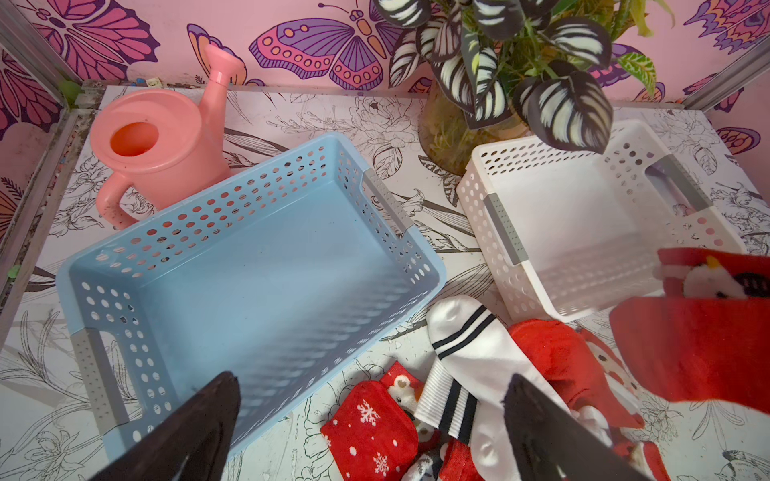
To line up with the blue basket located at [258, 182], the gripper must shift left.
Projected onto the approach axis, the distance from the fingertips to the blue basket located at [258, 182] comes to 23.8 cm.
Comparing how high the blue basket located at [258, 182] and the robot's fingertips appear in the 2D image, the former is higher.
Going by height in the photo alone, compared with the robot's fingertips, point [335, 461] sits lower.
